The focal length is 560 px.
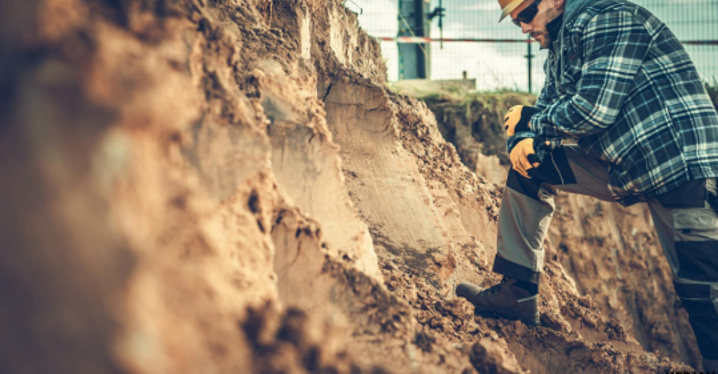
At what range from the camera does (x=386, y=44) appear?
7.89 metres

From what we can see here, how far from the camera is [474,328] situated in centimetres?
256

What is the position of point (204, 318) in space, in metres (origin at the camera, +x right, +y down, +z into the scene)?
(-0.35, 0.30, 1.26)

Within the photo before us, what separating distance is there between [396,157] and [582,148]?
3.75 ft

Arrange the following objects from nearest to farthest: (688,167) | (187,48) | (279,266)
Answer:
(187,48)
(279,266)
(688,167)

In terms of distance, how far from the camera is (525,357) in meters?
2.85

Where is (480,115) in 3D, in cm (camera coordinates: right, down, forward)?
(152, -90, 700)

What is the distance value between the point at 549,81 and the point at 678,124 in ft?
2.53

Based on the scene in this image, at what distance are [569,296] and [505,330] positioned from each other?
1124mm

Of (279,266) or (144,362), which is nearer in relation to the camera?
(144,362)

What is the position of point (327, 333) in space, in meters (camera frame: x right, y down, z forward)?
(-0.09, 0.39, 1.51)

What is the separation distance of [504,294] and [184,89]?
211cm

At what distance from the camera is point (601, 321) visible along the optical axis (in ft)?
12.1

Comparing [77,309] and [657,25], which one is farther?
[657,25]

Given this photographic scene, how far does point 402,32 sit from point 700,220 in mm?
6309

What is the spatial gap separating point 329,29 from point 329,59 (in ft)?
0.86

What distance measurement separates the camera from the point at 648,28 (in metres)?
2.58

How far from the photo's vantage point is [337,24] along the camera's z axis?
3.92 meters

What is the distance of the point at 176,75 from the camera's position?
1478mm

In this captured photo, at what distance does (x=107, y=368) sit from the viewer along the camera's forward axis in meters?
1.07

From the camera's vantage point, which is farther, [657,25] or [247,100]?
[657,25]

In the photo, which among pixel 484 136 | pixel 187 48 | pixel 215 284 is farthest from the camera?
pixel 484 136

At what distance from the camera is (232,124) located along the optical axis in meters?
1.70
